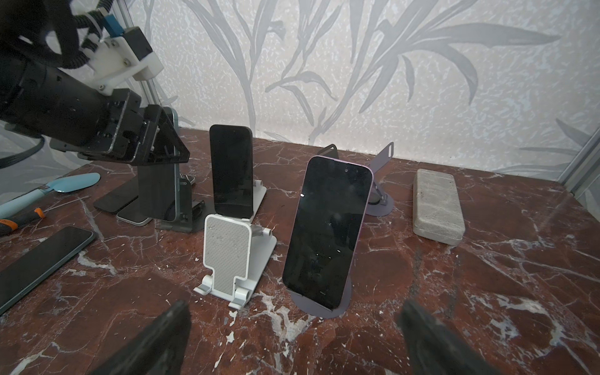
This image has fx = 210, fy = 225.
- distance from fingertips to the grey stone block? Tell me briefly.
- Something like 32cm.
- how far left or right do the fingers have to go to be in line with the black phone at 336,186
Tell me briefly.
- I'd say 4cm to the right.
- How long is a straight line from the fingertips to the white folding stand at 238,242? Tell me briefly.
- I estimate 17cm.
